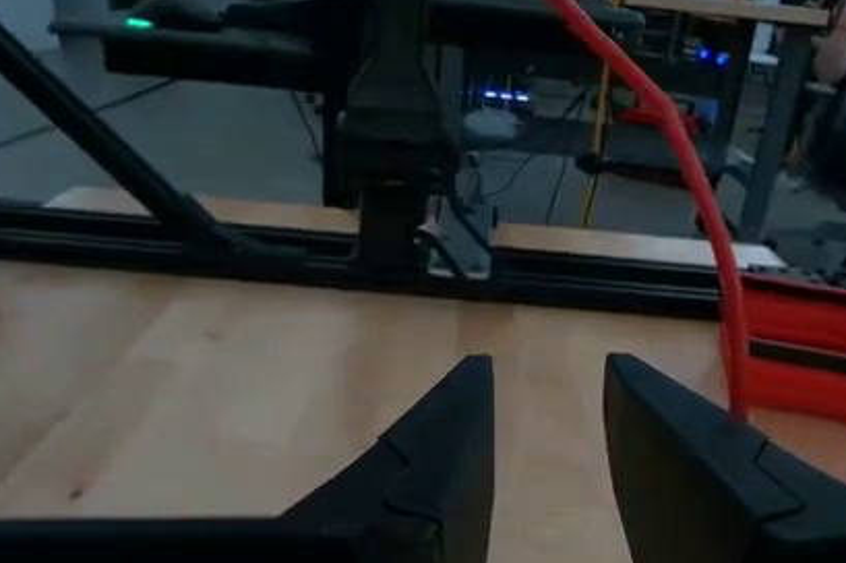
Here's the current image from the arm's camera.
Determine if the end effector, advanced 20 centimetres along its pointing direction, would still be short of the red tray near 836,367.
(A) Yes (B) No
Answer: (A)
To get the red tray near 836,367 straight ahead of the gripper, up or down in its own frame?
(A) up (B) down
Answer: (B)
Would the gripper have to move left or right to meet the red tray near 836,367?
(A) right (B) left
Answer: (A)
